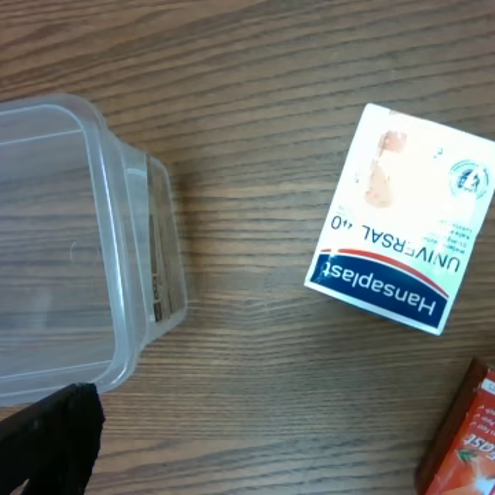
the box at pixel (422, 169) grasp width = 0.078 metres
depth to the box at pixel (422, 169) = 0.239 metres
